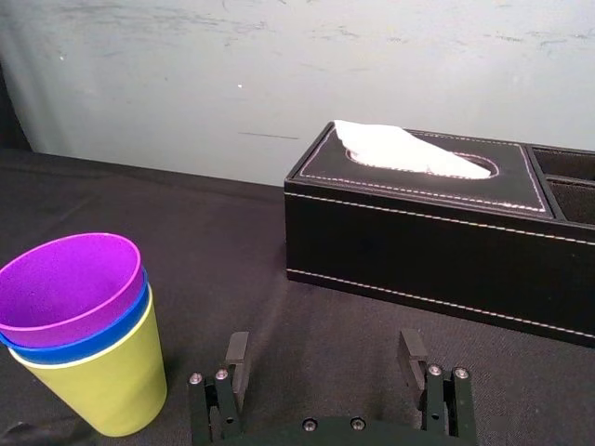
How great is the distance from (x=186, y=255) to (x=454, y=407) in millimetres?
264

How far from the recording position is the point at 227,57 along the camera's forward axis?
637mm

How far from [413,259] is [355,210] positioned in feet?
0.18

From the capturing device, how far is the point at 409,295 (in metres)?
0.28

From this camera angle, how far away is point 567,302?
0.781ft

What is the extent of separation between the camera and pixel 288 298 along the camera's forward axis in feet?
0.97

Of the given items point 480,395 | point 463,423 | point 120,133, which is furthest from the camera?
point 120,133

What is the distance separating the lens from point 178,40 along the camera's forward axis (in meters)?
0.65

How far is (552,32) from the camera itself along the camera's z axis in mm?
480

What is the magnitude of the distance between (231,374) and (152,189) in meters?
0.34

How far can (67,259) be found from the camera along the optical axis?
18.9cm

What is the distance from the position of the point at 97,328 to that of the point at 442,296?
0.735 feet

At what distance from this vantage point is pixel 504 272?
0.791ft

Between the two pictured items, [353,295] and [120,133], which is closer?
[353,295]

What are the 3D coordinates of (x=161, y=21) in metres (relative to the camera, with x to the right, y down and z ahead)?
(-0.246, -0.364, 0.638)

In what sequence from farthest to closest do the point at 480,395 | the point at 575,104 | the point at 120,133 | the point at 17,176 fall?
the point at 120,133
the point at 575,104
the point at 17,176
the point at 480,395

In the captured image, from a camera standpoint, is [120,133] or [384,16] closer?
[384,16]

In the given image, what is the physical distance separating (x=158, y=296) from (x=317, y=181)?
161 mm

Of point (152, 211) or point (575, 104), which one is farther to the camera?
point (575, 104)

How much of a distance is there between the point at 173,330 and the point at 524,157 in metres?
0.30

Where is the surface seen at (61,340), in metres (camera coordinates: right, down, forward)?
(-0.096, 0.045, 0.145)

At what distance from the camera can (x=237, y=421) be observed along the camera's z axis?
0.450ft

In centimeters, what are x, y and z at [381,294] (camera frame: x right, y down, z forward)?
(6.3, 5.1, 28.8)
